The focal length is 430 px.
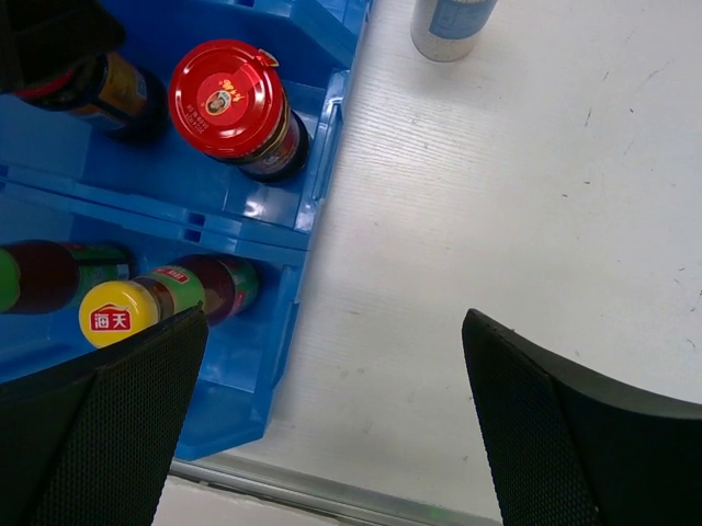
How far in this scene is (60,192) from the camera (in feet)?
0.910

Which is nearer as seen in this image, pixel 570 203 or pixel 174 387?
pixel 174 387

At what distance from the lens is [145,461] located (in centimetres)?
10.7

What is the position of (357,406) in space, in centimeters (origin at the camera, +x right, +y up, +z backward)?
(0.5, -12.4, -38.9)

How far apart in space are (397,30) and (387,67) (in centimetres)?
3.3

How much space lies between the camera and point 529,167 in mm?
371

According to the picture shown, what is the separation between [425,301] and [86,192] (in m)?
0.271

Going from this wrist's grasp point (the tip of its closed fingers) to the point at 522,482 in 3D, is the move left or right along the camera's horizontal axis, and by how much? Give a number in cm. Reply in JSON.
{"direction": "right", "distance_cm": 4.5}

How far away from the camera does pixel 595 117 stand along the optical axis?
1.203 feet

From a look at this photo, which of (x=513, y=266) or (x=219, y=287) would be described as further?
(x=513, y=266)

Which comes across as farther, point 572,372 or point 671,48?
point 671,48

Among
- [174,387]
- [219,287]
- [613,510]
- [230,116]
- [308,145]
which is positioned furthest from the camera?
[308,145]

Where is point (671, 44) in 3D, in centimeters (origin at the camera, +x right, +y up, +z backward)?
(27.2, 19.1, -36.1)

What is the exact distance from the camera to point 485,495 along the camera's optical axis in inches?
15.26

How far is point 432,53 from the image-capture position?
1.177ft

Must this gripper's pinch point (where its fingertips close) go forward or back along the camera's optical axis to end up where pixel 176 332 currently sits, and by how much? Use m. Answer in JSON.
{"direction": "back", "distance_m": 0.024}

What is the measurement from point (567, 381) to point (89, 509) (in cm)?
9.9

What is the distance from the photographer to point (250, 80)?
239mm

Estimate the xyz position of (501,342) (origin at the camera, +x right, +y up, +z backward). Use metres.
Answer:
(0.039, -0.019, -0.111)

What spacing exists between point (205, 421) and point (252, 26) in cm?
28.3

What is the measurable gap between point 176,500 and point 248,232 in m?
0.281

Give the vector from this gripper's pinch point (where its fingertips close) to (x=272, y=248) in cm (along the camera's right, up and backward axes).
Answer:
(-4.8, 3.1, -14.9)

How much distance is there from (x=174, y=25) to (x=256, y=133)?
149 mm

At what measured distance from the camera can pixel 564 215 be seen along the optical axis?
0.372 metres

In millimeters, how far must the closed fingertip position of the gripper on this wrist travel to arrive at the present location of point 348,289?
234

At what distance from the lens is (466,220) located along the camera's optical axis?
37.6 centimetres

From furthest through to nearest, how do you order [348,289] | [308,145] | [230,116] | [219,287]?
1. [348,289]
2. [308,145]
3. [219,287]
4. [230,116]
